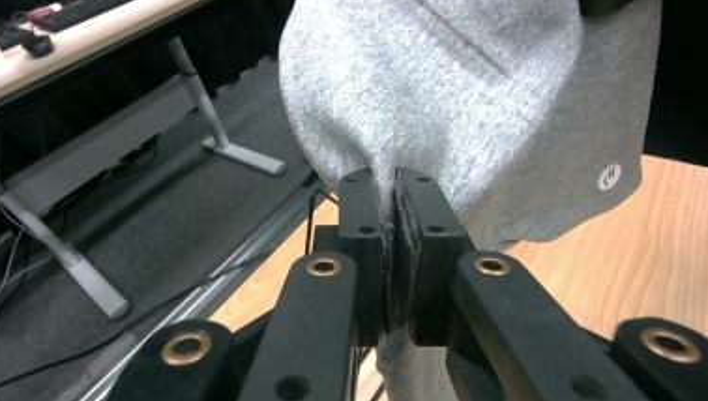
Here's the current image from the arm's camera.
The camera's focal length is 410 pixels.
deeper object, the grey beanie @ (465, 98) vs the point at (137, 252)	the point at (137, 252)
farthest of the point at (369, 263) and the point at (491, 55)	the point at (491, 55)
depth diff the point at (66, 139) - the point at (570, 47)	1.491 m
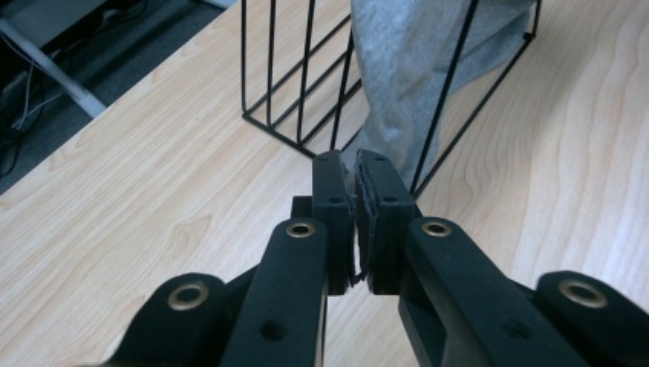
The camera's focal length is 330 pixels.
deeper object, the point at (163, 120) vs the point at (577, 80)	the point at (163, 120)
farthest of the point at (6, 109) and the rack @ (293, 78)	the point at (6, 109)
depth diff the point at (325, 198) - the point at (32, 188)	-0.197 m
